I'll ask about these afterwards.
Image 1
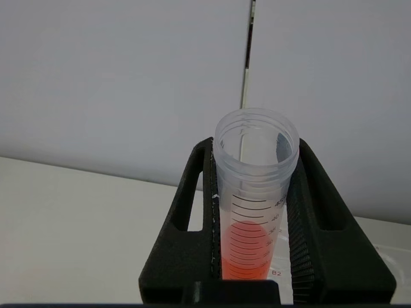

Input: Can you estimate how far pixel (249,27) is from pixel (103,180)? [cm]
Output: Approx. 25.1 cm
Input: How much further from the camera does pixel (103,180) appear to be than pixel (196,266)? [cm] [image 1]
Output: Approx. 28.8 cm
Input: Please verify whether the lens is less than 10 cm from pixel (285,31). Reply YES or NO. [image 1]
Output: NO
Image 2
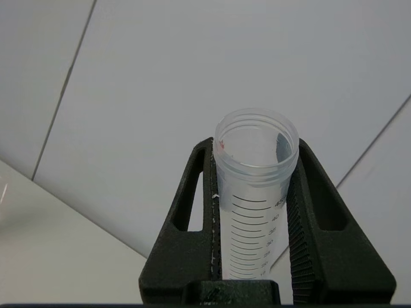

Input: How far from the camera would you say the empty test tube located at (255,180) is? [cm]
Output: Approx. 13.6 cm
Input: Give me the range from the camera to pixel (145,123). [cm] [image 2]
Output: Approx. 39.8 cm
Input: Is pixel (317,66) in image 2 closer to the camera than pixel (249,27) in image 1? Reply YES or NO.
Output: NO
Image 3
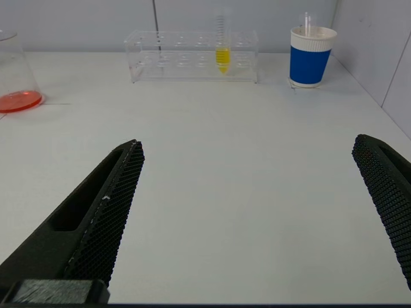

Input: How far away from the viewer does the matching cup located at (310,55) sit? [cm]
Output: Approx. 45.5 cm
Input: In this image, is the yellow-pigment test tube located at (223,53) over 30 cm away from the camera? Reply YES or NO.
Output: YES
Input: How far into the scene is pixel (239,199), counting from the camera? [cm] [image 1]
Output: Approx. 10.9 cm
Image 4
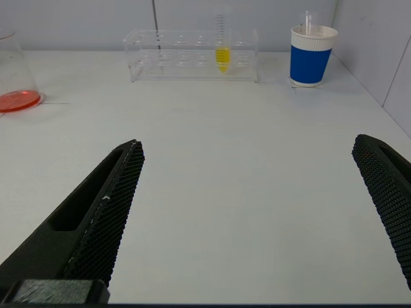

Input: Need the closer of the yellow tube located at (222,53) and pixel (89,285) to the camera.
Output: Pixel (89,285)
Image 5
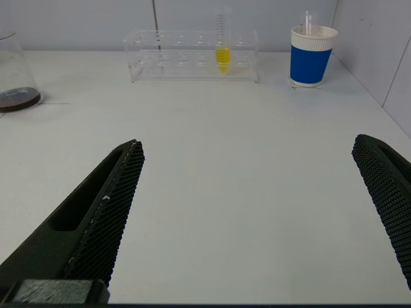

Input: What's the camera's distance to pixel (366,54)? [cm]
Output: Approx. 48.2 cm
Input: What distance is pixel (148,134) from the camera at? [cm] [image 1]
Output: Approx. 33.1 cm
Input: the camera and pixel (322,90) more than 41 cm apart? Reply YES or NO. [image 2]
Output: NO
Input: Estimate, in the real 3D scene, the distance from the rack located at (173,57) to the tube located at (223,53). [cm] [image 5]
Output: Approx. 10.8 cm
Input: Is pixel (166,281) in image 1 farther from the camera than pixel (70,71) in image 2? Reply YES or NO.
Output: NO
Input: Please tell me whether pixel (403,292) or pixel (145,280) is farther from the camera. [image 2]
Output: Pixel (403,292)
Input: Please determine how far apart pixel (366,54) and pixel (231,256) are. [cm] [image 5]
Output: Approx. 45.1 cm
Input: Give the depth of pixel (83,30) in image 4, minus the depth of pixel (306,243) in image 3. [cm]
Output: 42.3 cm
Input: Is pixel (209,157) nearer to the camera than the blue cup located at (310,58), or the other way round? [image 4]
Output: Pixel (209,157)
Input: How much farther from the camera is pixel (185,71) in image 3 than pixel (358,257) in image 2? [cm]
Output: 44.1 cm
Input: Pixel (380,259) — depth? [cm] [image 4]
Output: Approx. 22.4 cm
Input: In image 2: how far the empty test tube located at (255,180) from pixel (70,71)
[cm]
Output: Approx. 37.2 cm
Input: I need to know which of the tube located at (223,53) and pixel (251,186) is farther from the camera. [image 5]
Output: The tube located at (223,53)
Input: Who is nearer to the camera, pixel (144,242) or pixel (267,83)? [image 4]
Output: Pixel (144,242)
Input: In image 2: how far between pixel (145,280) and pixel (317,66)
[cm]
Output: Approx. 30.4 cm
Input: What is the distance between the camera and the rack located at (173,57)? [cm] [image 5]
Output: Approx. 55.5 cm
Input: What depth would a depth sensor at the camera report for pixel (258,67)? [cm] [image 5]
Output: Approx. 57.1 cm
